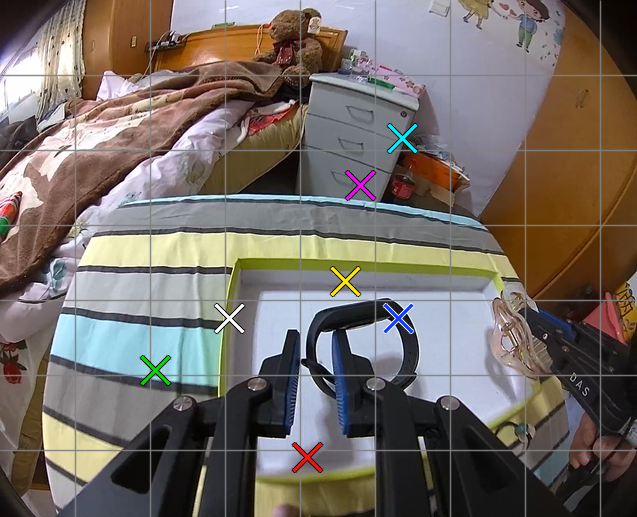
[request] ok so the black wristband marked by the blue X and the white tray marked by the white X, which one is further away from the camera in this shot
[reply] The white tray
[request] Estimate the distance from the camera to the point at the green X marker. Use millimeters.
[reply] ~142 mm
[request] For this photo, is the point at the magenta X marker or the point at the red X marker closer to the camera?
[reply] The point at the red X marker
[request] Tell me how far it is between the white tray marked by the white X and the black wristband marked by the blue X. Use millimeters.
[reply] ~107 mm
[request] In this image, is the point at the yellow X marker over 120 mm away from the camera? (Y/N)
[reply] Y
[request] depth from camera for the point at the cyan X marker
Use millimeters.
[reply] ~749 mm
